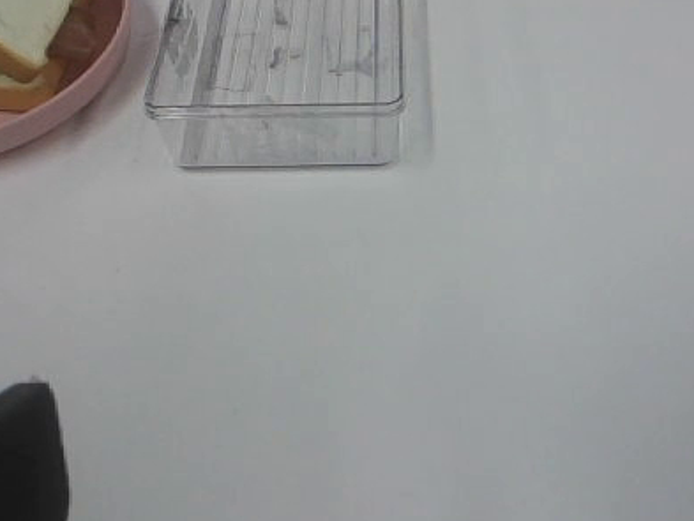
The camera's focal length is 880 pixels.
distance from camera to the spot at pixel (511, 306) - 414 millimetres
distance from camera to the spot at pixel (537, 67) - 513 millimetres
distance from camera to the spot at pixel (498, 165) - 468 millimetres
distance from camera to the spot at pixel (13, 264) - 446 millimetres
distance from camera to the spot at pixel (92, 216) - 463 millimetres
